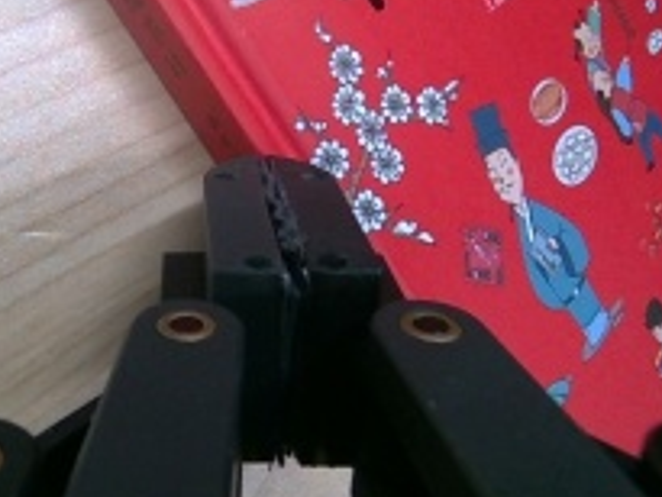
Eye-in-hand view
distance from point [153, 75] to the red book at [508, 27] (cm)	6.9
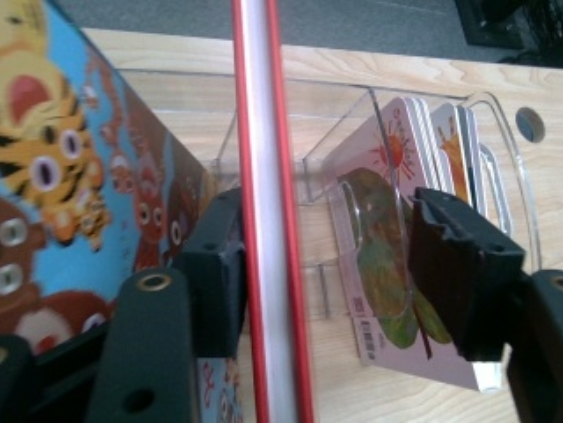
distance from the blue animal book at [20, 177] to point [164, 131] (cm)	10.6
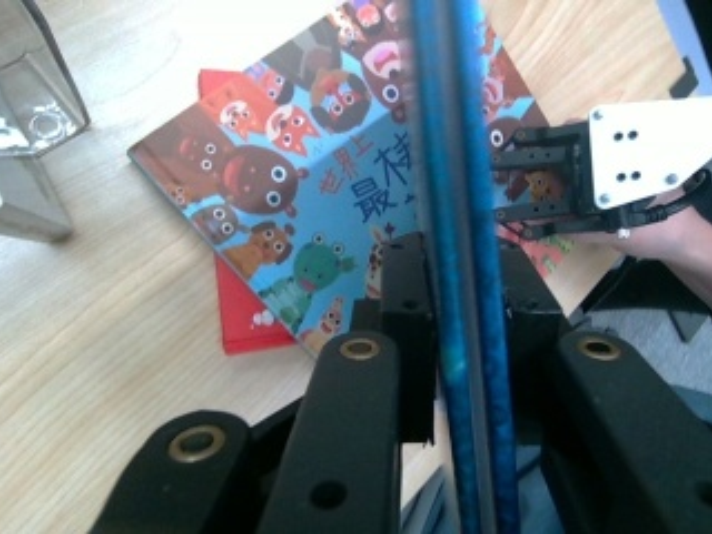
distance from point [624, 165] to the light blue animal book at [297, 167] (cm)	19.1
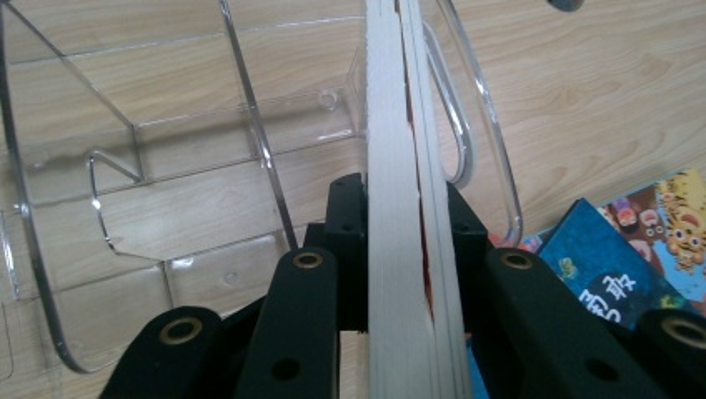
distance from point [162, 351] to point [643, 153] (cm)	40.9
